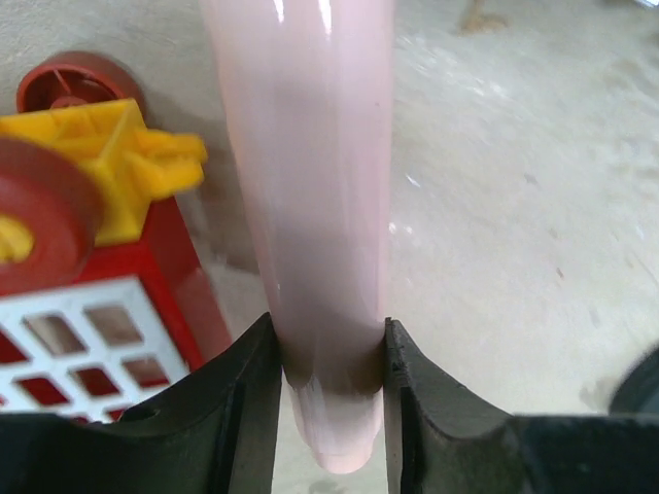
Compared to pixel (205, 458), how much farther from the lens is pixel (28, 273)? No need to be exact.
2 cm.

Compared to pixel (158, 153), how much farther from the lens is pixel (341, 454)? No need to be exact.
4 cm.

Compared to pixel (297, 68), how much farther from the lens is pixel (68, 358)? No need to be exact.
5 cm.

